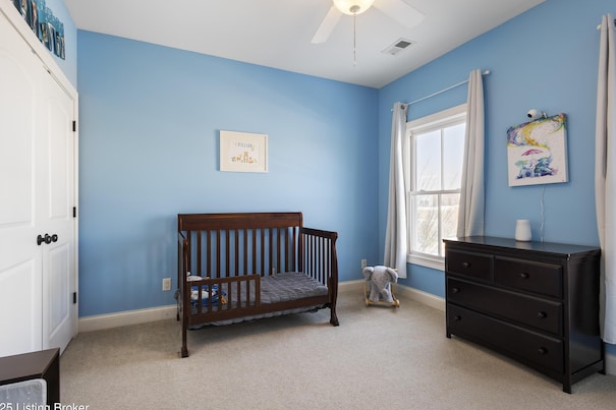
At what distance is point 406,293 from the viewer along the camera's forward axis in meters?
3.52

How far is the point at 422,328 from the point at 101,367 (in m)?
2.42

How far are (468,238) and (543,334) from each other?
846 mm

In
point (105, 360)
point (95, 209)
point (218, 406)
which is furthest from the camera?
point (95, 209)

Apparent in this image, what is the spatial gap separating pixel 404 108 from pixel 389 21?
1.16 metres

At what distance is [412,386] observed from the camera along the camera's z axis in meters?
1.80

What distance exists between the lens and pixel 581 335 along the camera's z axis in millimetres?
1845

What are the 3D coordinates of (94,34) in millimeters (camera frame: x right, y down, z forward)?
(-1820, -1454, 2608)

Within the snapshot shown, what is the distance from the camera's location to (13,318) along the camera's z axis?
1.45 metres

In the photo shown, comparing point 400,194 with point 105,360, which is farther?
point 400,194

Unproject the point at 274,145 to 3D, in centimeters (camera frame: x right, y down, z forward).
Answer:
(-37, -64, 334)

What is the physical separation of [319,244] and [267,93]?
1.70 metres

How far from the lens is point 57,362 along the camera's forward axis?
3.50 ft

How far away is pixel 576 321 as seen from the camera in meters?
1.82

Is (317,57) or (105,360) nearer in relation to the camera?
(105,360)

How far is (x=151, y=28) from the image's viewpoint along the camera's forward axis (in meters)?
2.58

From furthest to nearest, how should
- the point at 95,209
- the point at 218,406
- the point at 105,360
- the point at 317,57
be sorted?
the point at 317,57, the point at 95,209, the point at 105,360, the point at 218,406

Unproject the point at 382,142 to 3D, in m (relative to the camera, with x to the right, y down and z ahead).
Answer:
(0.94, -0.78, 3.94)

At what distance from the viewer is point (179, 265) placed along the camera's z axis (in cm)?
279

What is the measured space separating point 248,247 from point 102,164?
4.96ft

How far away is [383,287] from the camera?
314cm

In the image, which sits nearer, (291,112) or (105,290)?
(105,290)

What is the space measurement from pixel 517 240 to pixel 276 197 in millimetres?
2196
